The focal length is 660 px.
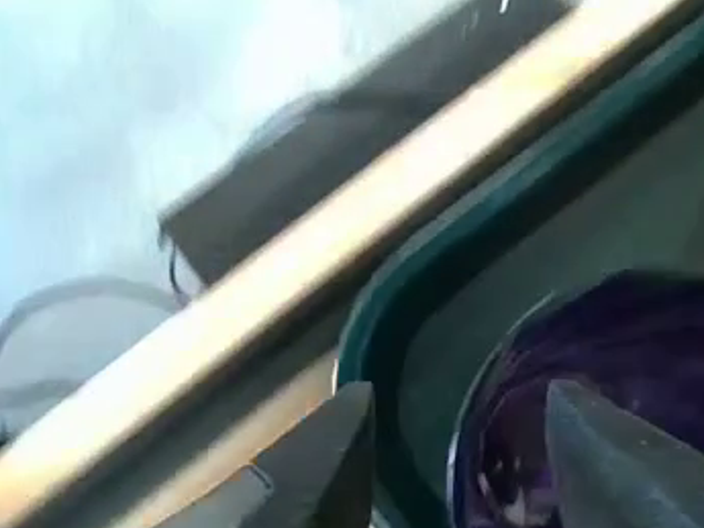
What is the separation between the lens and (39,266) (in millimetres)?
928

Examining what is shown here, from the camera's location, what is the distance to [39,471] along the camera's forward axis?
223 millimetres

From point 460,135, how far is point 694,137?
0.091m

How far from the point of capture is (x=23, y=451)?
0.226 meters

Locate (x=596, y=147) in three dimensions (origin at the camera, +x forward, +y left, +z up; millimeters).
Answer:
(229, -87, 41)

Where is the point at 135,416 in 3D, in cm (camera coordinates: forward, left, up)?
(22.3, 7.1, -5.1)

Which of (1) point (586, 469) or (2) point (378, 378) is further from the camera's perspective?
(2) point (378, 378)

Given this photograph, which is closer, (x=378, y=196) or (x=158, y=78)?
(x=378, y=196)

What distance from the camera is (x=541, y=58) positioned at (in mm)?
234

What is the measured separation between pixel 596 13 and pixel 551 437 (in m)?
0.190

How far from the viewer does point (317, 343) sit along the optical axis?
0.744 ft

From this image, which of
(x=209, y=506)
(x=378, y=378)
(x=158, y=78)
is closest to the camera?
(x=209, y=506)

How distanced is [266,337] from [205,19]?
0.888 meters

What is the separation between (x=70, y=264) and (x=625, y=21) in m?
0.845

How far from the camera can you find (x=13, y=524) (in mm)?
219

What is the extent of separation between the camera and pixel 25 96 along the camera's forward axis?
39.46 inches

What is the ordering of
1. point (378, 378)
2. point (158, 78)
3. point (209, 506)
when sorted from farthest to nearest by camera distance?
1. point (158, 78)
2. point (378, 378)
3. point (209, 506)

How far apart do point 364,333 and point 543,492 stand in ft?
0.240

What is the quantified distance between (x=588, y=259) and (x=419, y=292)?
0.212 feet

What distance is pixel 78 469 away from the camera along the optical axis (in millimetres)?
222

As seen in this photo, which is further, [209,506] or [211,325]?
[211,325]

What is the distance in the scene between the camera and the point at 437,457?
221 millimetres

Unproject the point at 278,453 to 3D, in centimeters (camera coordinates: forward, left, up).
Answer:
(7.7, 0.8, -2.2)
